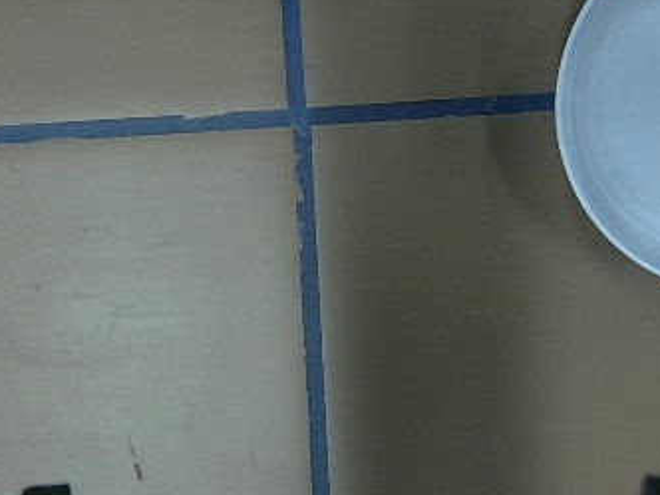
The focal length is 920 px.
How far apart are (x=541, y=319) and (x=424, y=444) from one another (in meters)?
0.10

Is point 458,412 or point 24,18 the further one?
point 458,412

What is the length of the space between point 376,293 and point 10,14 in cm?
25.3

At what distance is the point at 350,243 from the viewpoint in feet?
1.69

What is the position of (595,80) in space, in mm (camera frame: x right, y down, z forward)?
(142, -90, 496)

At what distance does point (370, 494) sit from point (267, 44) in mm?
259

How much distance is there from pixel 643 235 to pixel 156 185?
266mm

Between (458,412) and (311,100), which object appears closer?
(311,100)

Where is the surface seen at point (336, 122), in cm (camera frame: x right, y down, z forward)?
(0.4, -6.9, 50.3)

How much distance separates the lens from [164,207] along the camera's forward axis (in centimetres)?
50.7

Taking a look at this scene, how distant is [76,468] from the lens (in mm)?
530

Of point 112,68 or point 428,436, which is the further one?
point 428,436

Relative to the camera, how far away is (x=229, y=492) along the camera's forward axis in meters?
0.54

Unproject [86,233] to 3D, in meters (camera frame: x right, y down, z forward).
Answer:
(-0.135, -0.008, 0.508)

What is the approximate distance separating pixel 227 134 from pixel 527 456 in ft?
0.81

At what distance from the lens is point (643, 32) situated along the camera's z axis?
0.50 metres

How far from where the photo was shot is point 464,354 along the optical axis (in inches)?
20.76

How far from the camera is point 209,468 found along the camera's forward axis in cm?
53.2

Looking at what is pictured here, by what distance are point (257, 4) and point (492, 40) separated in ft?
0.42

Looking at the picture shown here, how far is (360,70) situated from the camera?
1.635 ft

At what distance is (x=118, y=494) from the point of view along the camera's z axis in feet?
1.75
